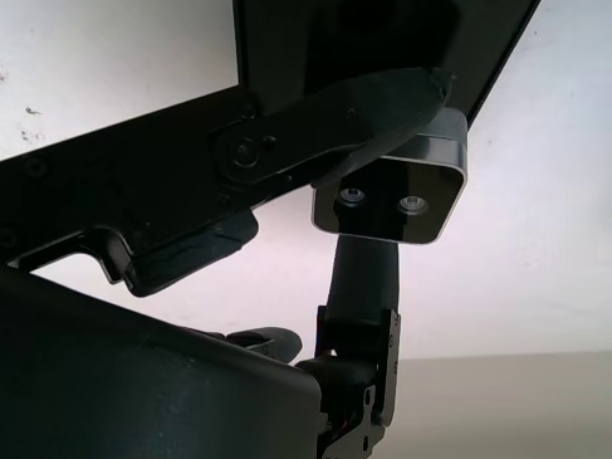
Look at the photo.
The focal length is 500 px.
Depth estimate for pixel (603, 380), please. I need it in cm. 77.4 centimeters.
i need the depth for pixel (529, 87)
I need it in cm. 22.8 centimeters.
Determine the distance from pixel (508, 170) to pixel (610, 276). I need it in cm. 23.7 centimeters.
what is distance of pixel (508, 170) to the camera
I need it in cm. 28.6 centimeters.
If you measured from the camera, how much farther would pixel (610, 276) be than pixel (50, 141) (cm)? 21.0 centimeters.
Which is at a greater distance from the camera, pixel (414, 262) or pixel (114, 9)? Pixel (414, 262).
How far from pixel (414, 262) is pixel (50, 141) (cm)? 27.0 centimeters.
